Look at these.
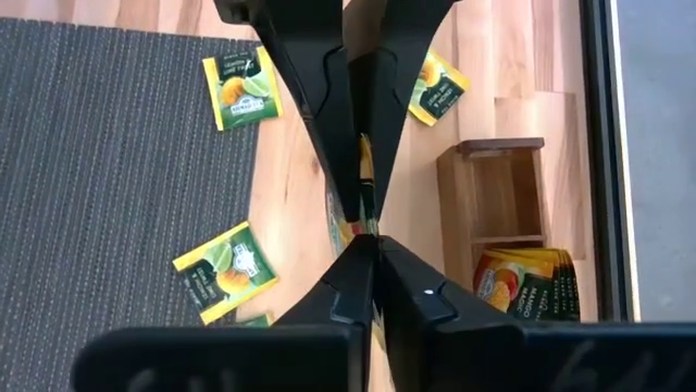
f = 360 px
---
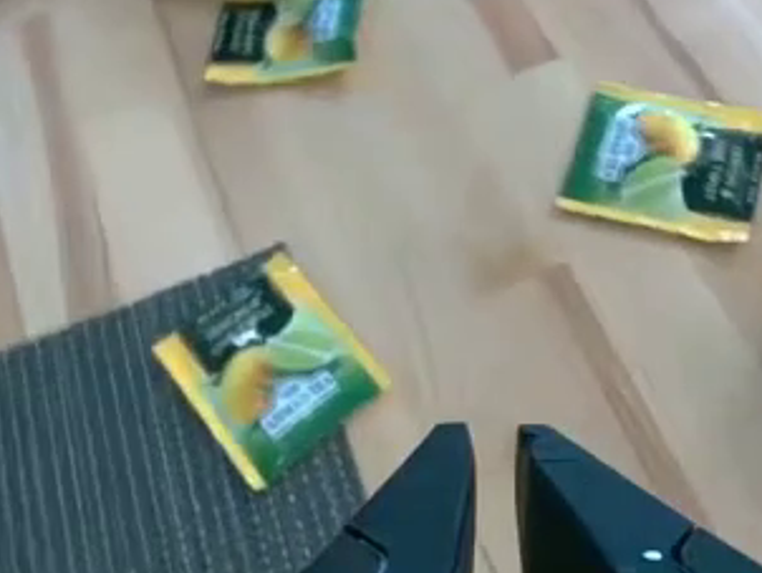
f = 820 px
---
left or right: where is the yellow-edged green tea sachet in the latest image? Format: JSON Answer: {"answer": "right"}
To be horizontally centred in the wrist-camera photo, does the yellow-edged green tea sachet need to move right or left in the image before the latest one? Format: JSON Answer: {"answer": "right"}
